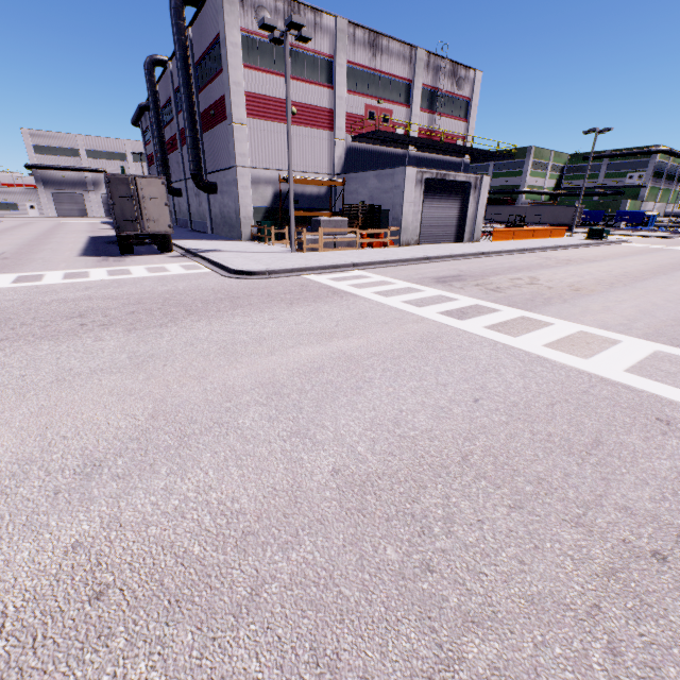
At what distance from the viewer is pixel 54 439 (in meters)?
3.97

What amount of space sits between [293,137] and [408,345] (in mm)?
23739

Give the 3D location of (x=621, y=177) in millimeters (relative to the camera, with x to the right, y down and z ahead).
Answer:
(58169, -33538, 70375)

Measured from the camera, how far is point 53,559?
2.63m

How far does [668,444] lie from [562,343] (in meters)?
3.41

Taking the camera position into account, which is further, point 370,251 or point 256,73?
point 256,73

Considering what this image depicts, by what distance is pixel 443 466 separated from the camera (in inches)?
144

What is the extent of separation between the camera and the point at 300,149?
83.0ft

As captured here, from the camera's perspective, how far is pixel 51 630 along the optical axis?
2191 millimetres

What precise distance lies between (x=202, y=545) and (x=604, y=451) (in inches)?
172

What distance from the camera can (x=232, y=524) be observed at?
295 centimetres

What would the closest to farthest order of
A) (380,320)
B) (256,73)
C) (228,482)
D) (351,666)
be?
1. (351,666)
2. (228,482)
3. (380,320)
4. (256,73)

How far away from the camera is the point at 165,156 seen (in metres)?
36.1

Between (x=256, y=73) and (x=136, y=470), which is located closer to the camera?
(x=136, y=470)

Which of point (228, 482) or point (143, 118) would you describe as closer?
point (228, 482)

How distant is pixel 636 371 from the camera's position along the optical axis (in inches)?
236

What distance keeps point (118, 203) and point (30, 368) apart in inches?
578

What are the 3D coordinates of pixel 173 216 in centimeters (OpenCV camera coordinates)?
(-2117, -1576, 4328)

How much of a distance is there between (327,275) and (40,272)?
11.4m

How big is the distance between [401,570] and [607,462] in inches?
110

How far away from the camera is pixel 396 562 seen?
266 cm

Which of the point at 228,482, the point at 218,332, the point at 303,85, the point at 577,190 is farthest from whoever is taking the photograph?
the point at 577,190

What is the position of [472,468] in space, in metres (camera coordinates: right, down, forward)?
(1.42, 1.38, 3.65)
